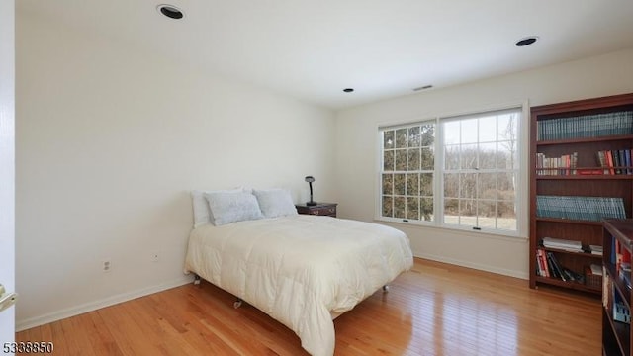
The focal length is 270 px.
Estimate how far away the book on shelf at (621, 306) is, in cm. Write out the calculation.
Opposite edges: (616, 289), (620, 322)
True size ≈ 18.7 cm
Size in the image = √((620 - 616)² + (322 - 289)²) = 33 px
Depth = focal length × true size / size in the image = 270 × 18.7 / 33 = 153.0 cm
